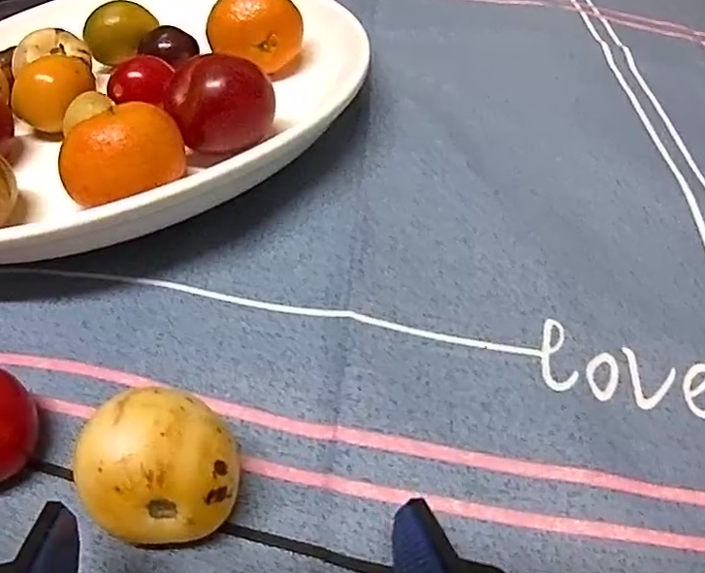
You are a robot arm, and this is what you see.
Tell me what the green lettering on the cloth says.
The lettering is white rather than green, and the visible part reads "love".
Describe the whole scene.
A white plate holding an assortment of round fruits in orange, red, yellow, green and dark colors sits on a blue-gray cloth. The cloth is decorated with pink, white and black lines and some white cursive lettering. A yellow fruit with dark spots and part of a red one rest on the cloth near the dark tips of a gripper.
Judging by depth only, is pixel column 703, row 275 nearer to the viewer than pixel column 373, row 110?
Yes
Distance of pixel column 243, row 315 from the lens? A rough figure will do.
Around 180 mm
What's the distance between pixel column 703, row 275 and the pale yellow fruit at column 156, row 465? A rough figure will do.
Around 194 mm
Looking at this photo, what's the depth of the pale yellow fruit at column 156, row 465? A rough figure will do.
Around 114 mm
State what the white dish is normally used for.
It is normally used for holding or serving food.
